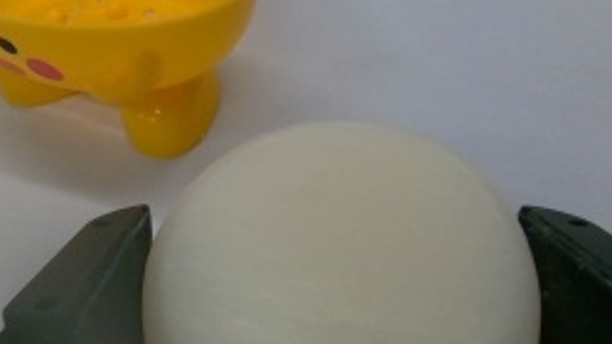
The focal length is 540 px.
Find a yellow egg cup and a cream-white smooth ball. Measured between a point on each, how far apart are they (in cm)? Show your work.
Yellow egg cup: at (97, 1), depth: about 18.6 cm
Cream-white smooth ball: at (342, 310), depth: about 7.0 cm
Gap across the image: about 11.3 cm
Depth gap = 18.6 - 7.0 = 11.6 cm
Total distance = sqrt(gap across the image^2 + depth gap^2) = sqrt(11.3^2 + 11.6^2) = 16.2 cm
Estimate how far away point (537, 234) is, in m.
0.09
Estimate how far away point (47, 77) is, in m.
0.15
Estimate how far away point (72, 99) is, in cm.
19.7
